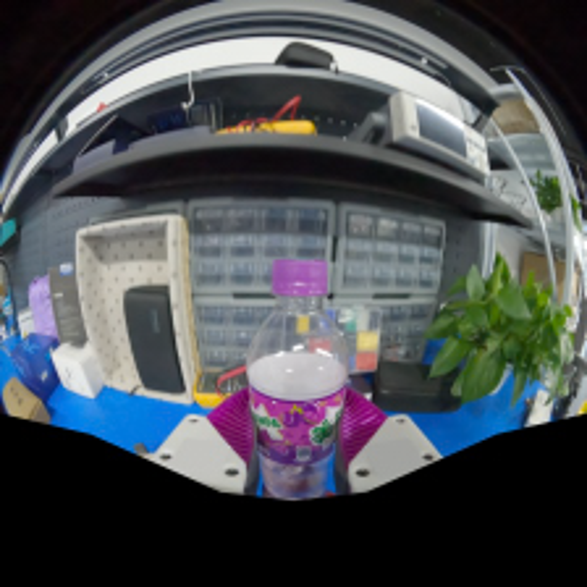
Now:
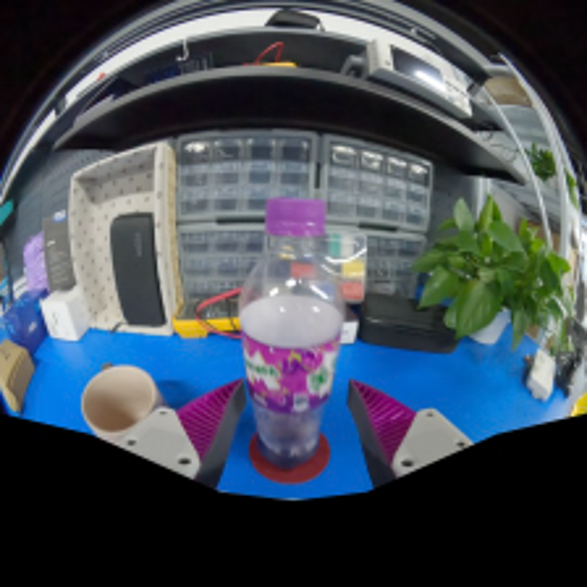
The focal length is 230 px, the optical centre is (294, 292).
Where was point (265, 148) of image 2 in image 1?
[281, 220]
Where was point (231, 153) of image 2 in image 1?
[246, 224]
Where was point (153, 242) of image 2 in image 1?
[170, 319]
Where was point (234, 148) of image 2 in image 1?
[249, 219]
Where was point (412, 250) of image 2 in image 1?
[423, 313]
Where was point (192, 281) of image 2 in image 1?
[209, 350]
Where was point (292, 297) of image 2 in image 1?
moved
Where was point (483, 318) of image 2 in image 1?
[487, 384]
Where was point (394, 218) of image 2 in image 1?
[407, 285]
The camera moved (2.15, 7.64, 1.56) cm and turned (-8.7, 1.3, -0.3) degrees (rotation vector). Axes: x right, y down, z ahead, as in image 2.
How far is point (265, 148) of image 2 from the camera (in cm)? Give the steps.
In image 1: (281, 220)
Lens distortion: too large to triangulate
Depth by eye ≈ 36.5 cm
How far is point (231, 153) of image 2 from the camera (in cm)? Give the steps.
In image 1: (246, 224)
Lens distortion: too large to triangulate
Depth by eye ≈ 36.0 cm
